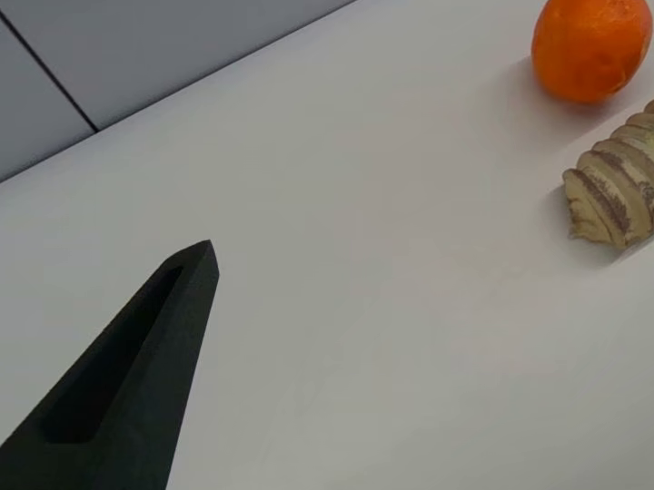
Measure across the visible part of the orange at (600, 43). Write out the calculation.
Physical size ≈ 7.1 cm
Opposite edges: (541, 14), (640, 64)
Size in the image = √((640 − 541)² + (64 − 14)²) = 111 px
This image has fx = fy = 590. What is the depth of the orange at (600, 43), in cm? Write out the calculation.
Depth = focal length × physical size ÷ size in the image = 590 × 7.1 ÷ 111 = 37.7 cm
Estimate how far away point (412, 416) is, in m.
0.34
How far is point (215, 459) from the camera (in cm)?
33.7
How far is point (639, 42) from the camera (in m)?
0.37
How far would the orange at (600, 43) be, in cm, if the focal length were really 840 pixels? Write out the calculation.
Depth = focal length × physical size ÷ size in the image = 840 × 7.1 ÷ 111 = 53.7 cm
